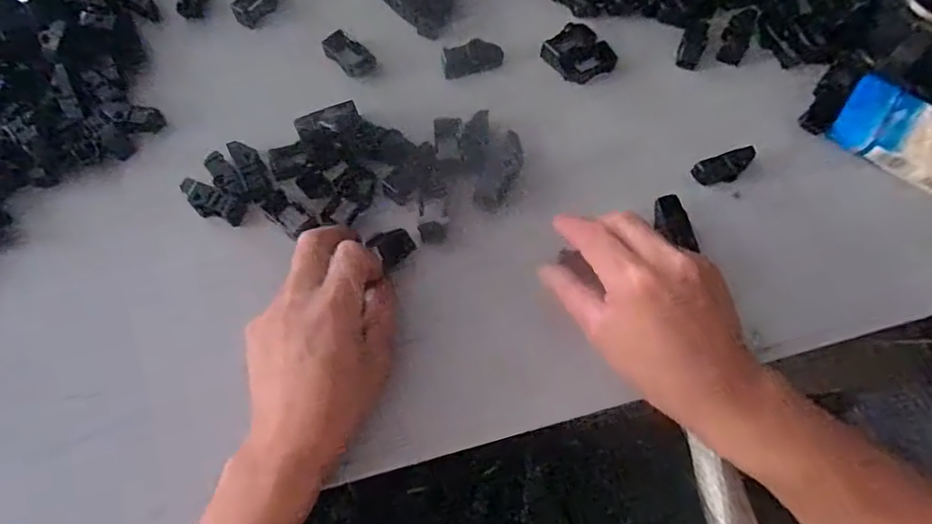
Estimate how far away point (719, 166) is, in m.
0.433
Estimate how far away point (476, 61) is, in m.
0.469
